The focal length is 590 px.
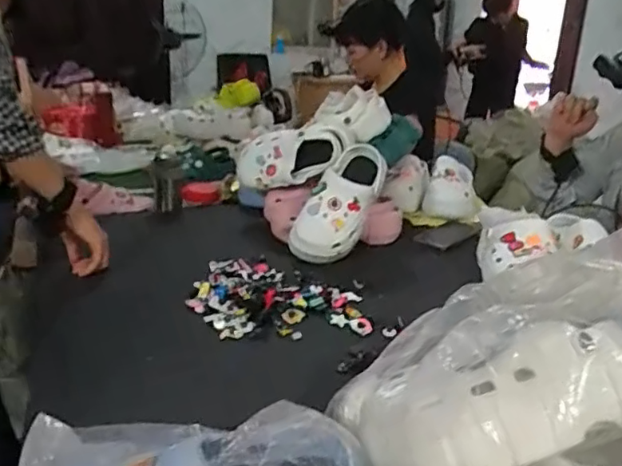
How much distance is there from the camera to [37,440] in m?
0.499

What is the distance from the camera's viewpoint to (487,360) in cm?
46.6

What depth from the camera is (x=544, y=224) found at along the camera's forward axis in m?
1.004

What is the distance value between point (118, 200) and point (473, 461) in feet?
4.046

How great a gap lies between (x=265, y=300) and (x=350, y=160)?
37.3cm

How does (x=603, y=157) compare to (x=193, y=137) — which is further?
(x=193, y=137)

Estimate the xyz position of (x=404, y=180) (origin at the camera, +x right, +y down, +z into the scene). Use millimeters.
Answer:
(223, -125, 1399)

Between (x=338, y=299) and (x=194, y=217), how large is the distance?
57.0 centimetres

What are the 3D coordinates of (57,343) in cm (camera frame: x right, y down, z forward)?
(-62.5, 27.3, 144.9)

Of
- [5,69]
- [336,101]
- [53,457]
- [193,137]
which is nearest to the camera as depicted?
[53,457]

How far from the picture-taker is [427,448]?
0.420 metres

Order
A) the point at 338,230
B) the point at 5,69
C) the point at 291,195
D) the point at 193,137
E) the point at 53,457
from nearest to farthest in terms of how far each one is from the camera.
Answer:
the point at 53,457, the point at 5,69, the point at 338,230, the point at 291,195, the point at 193,137

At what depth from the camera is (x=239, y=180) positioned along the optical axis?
1343mm

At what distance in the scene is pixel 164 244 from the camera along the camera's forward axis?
133.7 cm

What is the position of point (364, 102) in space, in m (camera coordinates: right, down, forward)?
(0.120, -0.292, 1.312)

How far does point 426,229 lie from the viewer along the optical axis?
130.9 centimetres

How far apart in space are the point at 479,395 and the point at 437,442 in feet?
0.153

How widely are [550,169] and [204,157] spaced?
1.041 m

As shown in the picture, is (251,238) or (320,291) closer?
(320,291)

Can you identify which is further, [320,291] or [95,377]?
[95,377]

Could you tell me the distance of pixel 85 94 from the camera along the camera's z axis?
267.5cm

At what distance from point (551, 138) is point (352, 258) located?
0.523 meters

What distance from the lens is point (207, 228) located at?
4.371 ft
